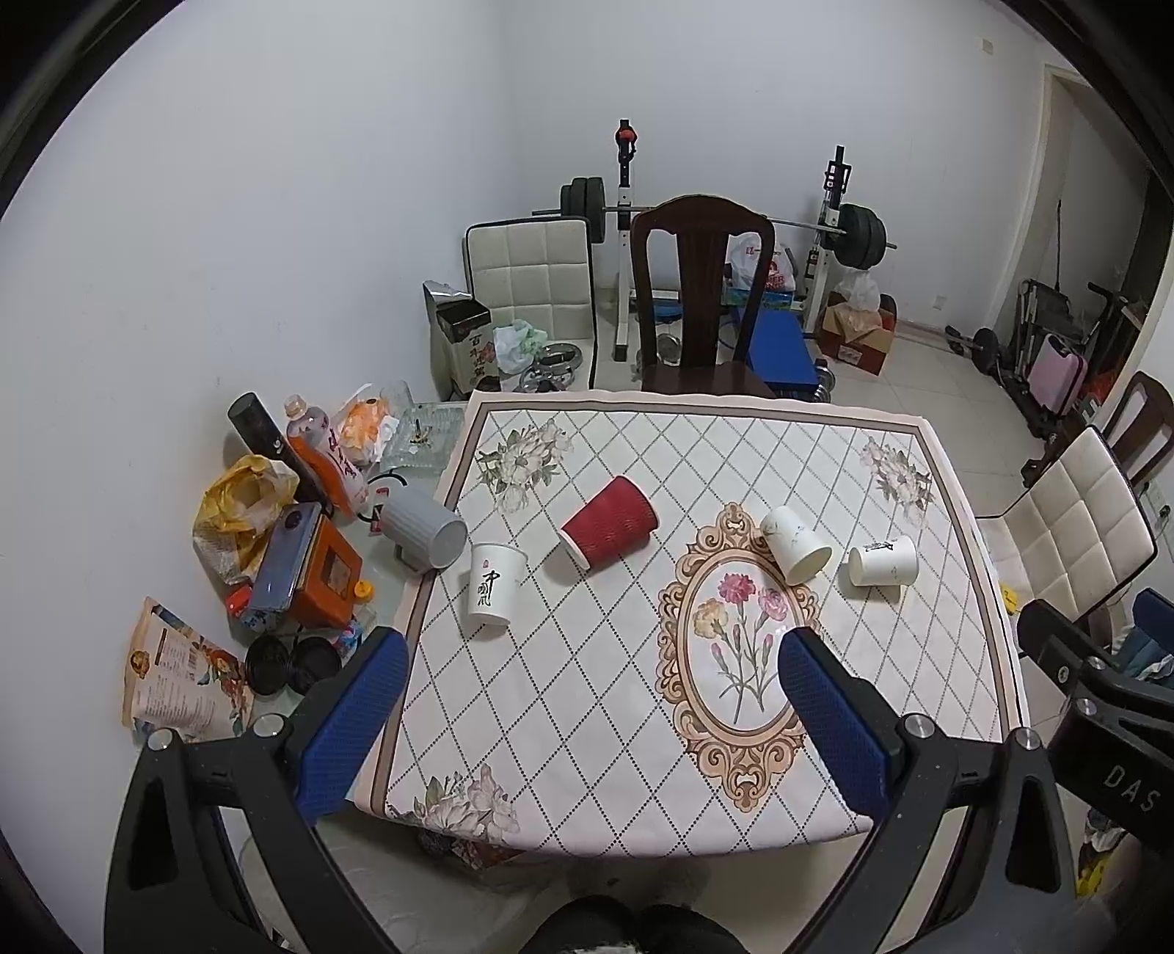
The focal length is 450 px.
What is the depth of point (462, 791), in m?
0.399
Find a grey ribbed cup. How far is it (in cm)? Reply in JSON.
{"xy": [426, 530], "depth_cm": 52.6}
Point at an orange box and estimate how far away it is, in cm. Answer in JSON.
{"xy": [323, 566], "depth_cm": 48.8}
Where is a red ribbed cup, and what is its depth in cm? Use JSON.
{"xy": [610, 523], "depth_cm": 53.3}
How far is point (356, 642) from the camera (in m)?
0.515
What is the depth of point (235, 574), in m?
0.453
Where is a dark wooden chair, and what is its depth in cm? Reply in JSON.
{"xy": [698, 294], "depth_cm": 116.0}
